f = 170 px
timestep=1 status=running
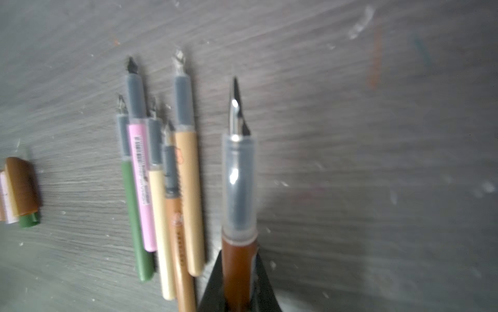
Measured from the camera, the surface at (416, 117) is 3 inches away.
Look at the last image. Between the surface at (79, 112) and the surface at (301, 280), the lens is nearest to the surface at (301, 280).
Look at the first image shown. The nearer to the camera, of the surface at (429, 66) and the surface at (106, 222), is the surface at (429, 66).
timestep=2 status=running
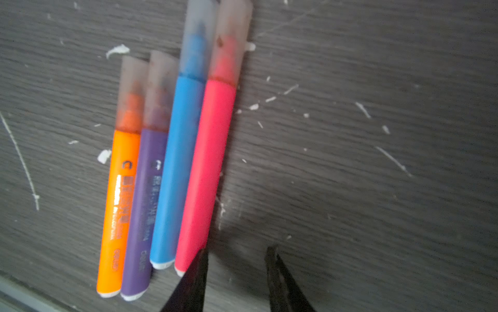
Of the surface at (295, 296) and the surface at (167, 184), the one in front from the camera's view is the surface at (295, 296).
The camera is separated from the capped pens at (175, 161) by 4 inches.
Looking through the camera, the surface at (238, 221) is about 4 inches away.
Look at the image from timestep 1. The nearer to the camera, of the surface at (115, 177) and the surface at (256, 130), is the surface at (256, 130).
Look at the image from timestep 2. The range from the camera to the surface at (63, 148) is 5 inches.
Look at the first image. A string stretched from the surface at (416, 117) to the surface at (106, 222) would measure 8 inches.
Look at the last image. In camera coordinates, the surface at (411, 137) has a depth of 3 inches.
